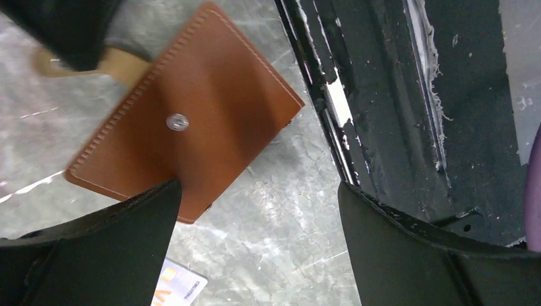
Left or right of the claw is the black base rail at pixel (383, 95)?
Confirmed: right.
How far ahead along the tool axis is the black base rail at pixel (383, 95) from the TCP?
2.5 in.
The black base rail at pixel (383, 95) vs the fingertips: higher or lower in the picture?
In the picture, the black base rail at pixel (383, 95) appears higher than the fingertips.
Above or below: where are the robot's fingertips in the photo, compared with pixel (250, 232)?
The robot's fingertips appear above pixel (250, 232) in the photo.
